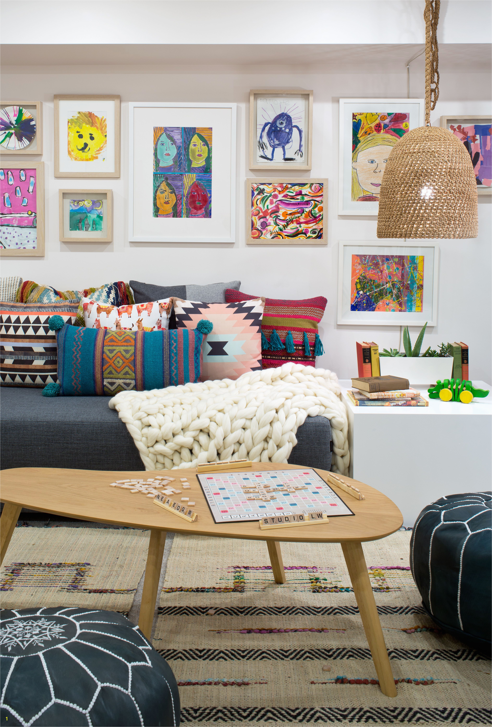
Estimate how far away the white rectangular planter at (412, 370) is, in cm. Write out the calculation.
Edges: (381, 372), (451, 372)
Physical size ≈ 32.7 cm
Size in the image = 451 − 381 = 70 px
Focal length ≈ 510 px
Distance = focal length × physical size / size in the image = 510 × 32.7 / 70 = 238.2 cm
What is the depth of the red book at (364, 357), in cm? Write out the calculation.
Edges: (363, 342), (365, 377)
Physical size ≈ 15.7 cm
Size in the image = √((365 − 363)² + (377 − 342)²) = 35 px
Distance = focal length × physical size / size in the image = 510 × 15.7 / 35 = 228.8 cm
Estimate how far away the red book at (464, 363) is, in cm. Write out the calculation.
Edges: (463, 342), (466, 380)
Physical size ≈ 16.8 cm
Size in the image = √((466 − 463)² + (380 − 342)²) = 38 px
Distance = focal length × physical size / size in the image = 510 × 16.8 / 38 = 225.5 cm
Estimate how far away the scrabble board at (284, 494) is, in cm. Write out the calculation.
Edges: (196, 475), (353, 513)
Physical size ≈ 39.9 cm
Size in the image = √((353 − 196)² + (513 − 475)²) = 162 px
Distance = focal length × physical size / size in the image = 510 × 39.9 / 162 = 125.6 cm
